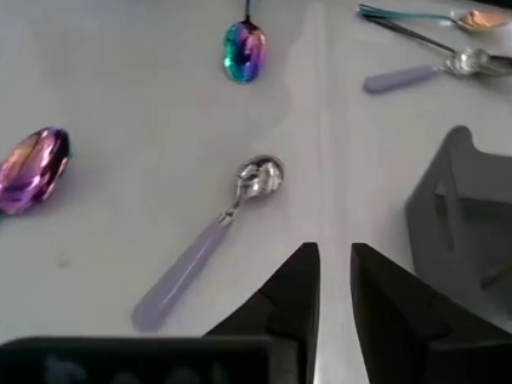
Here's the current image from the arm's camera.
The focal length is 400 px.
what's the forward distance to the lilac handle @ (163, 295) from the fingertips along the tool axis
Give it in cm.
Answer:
Approximately 12.3 cm.
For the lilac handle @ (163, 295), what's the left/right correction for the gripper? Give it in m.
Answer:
Left: 0.100 m.
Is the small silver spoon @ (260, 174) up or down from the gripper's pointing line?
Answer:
Down.
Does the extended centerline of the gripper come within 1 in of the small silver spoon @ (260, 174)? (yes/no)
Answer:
No.
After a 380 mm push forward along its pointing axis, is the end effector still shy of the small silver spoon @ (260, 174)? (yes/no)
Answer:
No.
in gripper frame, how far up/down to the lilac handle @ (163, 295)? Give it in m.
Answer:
Down: 0.099 m.
